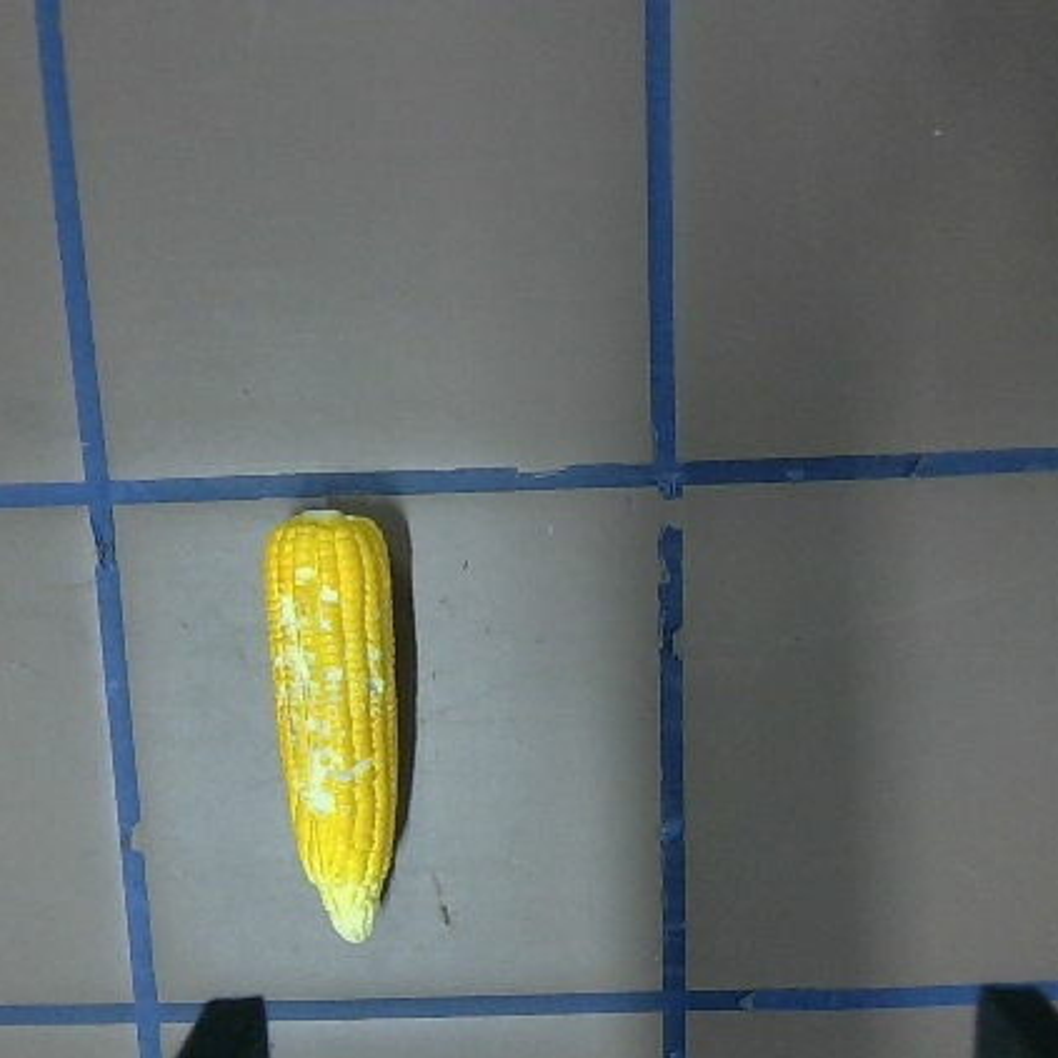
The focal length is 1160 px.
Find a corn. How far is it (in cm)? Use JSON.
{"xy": [328, 589], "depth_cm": 43.9}
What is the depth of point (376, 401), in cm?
47.4
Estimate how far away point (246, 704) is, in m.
0.498
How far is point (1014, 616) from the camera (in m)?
0.487
